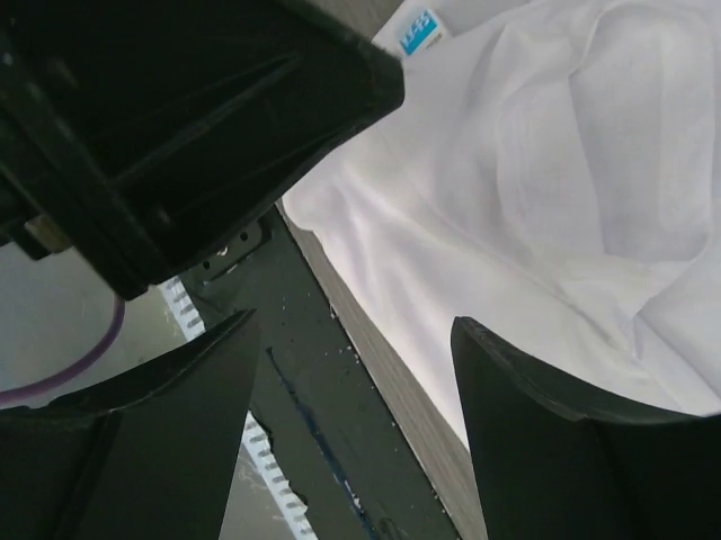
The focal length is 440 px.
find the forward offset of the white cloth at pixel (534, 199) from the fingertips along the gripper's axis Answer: 8.1 cm more.
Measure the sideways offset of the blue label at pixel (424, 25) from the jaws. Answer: Looks like 3.2 cm to the right.
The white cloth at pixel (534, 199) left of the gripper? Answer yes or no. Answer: No.
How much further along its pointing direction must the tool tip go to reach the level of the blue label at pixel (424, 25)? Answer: I'd say 14.7 cm.
